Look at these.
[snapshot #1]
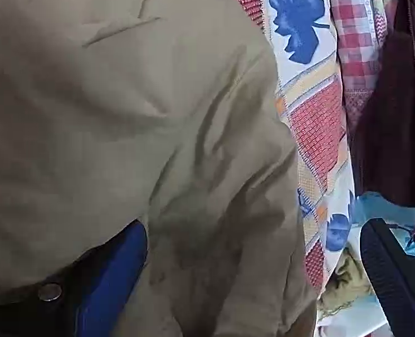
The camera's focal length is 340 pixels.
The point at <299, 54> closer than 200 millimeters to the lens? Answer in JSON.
{"answer": false}
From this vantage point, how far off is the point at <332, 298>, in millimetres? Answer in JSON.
{"answer_mm": 715}
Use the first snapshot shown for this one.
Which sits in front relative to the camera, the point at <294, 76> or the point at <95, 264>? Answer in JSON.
{"answer": "point at <95, 264>"}
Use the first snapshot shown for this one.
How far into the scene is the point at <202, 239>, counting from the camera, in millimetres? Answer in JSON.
{"answer_mm": 138}
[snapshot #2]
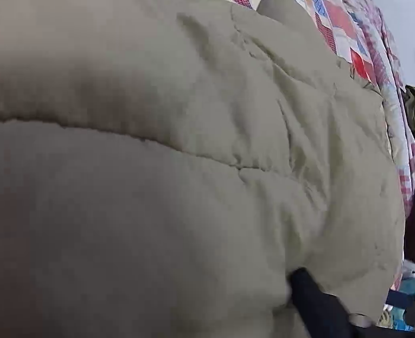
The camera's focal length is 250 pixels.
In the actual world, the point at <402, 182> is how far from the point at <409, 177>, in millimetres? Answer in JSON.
{"answer_mm": 37}
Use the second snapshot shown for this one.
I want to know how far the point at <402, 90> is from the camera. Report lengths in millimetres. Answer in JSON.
{"answer_mm": 695}
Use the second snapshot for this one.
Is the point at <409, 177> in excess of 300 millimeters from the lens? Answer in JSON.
{"answer": true}
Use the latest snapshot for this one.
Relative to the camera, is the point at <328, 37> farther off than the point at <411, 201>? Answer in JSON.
{"answer": false}
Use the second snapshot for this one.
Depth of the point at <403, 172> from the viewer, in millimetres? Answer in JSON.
{"answer_mm": 633}
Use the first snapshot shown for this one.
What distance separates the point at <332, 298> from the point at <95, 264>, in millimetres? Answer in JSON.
{"answer_mm": 748}
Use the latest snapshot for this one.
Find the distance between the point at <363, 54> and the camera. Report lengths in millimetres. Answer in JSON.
{"answer_mm": 579}
